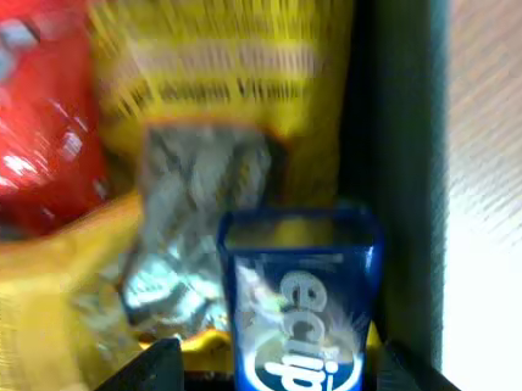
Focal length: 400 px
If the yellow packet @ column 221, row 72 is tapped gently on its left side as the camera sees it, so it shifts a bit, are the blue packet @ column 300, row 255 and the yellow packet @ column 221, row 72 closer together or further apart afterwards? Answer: Closer together.
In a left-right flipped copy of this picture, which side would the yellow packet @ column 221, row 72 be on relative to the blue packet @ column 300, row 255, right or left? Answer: Right.
